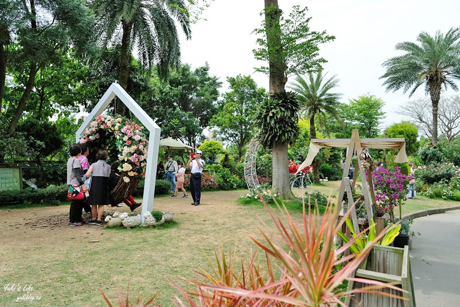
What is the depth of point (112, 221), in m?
6.965
